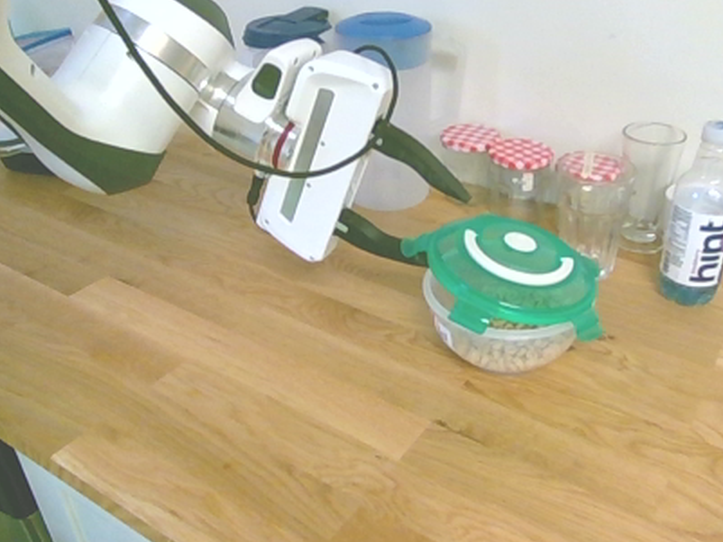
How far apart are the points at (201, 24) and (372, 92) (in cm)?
14.1
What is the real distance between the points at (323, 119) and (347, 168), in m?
0.047
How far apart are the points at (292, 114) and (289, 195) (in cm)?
8.4
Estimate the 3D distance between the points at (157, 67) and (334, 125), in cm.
14.6
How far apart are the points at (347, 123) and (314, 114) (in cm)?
3.2
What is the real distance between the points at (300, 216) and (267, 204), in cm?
3.4
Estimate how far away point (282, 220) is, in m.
0.665
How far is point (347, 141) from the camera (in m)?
0.603
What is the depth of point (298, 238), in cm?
66.8
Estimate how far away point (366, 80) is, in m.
0.571
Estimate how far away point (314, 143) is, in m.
0.616
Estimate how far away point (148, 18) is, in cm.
52.1
